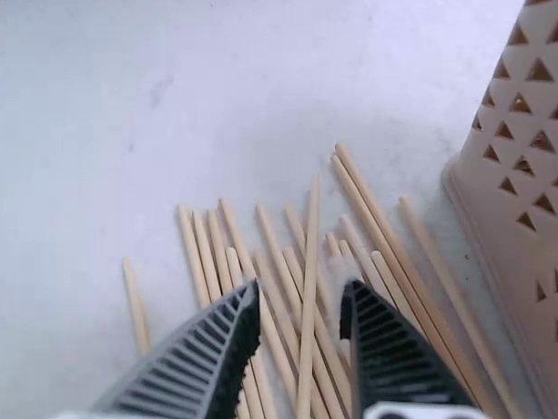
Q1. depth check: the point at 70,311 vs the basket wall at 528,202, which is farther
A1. The more distant is the point at 70,311.

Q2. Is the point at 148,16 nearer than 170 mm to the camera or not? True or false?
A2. False.

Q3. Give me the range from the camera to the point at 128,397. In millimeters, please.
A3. Its depth is about 81 mm.

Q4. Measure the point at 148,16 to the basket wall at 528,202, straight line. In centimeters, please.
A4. The distance is about 28.0 cm.

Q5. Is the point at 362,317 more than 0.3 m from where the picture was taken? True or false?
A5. False.

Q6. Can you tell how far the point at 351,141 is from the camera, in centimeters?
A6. Looks like 23.5 cm.

